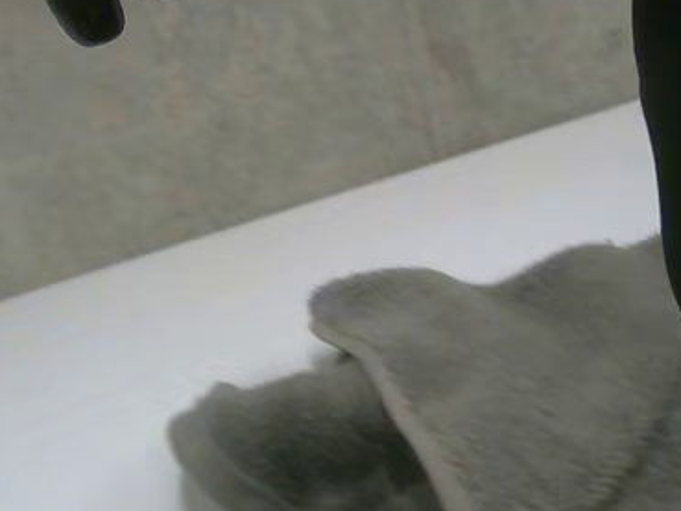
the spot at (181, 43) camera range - 67.5 centimetres
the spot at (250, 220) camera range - 74.1 centimetres
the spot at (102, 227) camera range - 72.3 centimetres
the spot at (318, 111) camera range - 71.8 centimetres
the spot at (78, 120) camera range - 68.4 centimetres
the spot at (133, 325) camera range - 61.1 centimetres
